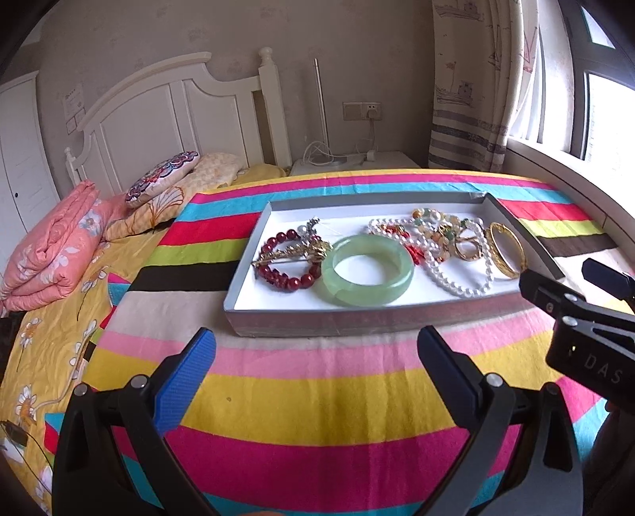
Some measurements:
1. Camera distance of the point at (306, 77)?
Somewhere near 33.1 inches.
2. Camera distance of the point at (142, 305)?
Somewhere near 8.5 inches.
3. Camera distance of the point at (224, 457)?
Somewhere near 4.1 inches.
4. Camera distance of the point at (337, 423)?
Somewhere near 4.8 inches.
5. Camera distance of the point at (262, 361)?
Somewhere near 6.3 inches.
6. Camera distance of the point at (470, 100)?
Somewhere near 23.0 inches.
